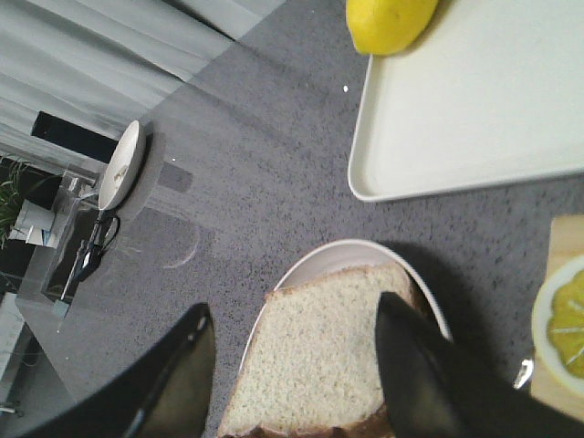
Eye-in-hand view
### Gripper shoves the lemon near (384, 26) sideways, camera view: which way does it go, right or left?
right

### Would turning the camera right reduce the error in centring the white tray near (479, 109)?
yes

